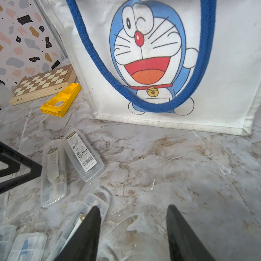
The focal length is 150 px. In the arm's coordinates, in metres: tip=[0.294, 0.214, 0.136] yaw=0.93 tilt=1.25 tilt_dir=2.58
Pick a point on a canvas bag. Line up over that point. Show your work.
Canvas bag: at (245, 67)
Spot straight below the gripper: (158, 246)
Offset right in the image ≈ 0.138 m
Offset up in the image ≈ 0.146 m
Image right, in the arm's axes = (cos(yaw), sin(yaw)) = (cos(0.93), sin(0.93)) = (0.598, 0.802)
Image up, in the arm's axes = (-sin(yaw), cos(yaw)) = (-0.802, 0.598)
Move = offset right × image right + offset up × image up = 0.138 × (0.598, 0.802) + 0.146 × (-0.802, 0.598) = (-0.035, 0.198) m
Target = tip + move = (0.294, 0.214) + (-0.035, 0.198) = (0.259, 0.412) m
Distance to move = √((-0.035)² + 0.198²) = 0.201 m
Lined up already (within 0.02 m)? 0.201 ≥ 0.02, so no
